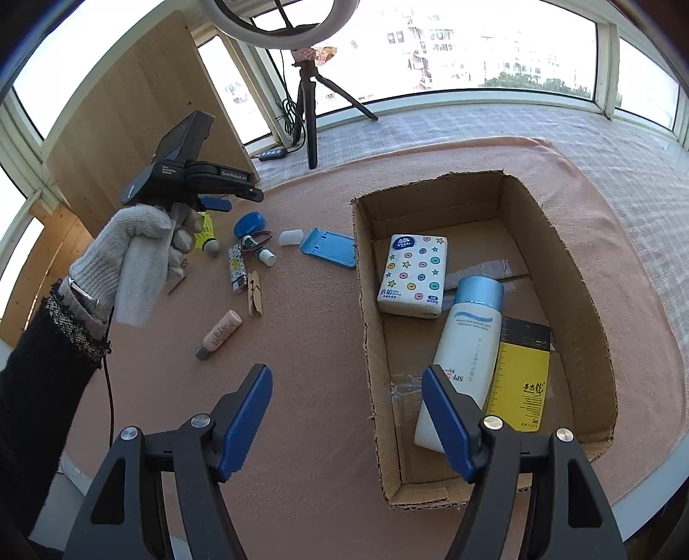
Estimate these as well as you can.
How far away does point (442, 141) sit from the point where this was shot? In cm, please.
36.6 centimetres
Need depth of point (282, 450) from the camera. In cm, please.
21.1 centimetres
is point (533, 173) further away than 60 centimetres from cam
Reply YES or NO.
NO
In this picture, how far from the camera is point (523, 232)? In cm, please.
21.4 centimetres
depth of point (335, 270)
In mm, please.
291 millimetres
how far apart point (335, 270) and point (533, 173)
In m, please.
0.318 metres
